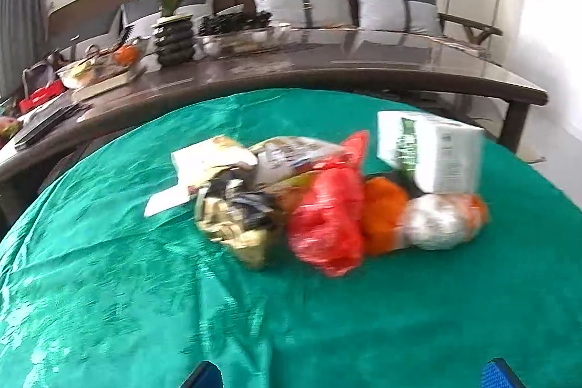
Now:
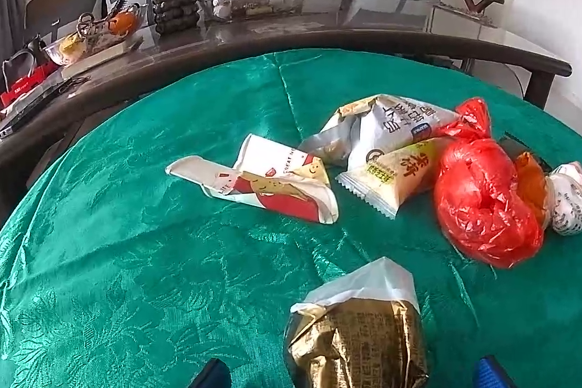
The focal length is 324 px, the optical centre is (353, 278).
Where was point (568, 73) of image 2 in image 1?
[543, 102]
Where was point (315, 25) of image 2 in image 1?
[286, 65]
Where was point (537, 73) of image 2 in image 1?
[514, 104]
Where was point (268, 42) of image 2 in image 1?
[242, 82]
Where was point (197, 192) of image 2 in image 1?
[142, 214]
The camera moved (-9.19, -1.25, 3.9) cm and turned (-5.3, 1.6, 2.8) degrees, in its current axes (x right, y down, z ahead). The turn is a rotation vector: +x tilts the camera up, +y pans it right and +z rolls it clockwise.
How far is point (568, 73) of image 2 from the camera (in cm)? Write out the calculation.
Same point in image 1: (543, 102)
Lens distortion: too large to triangulate
Estimated depth ~ 53.4 cm
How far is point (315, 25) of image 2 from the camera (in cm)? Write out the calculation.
Same point in image 1: (286, 65)
Lens distortion: too large to triangulate
Estimated depth ~ 39.6 cm
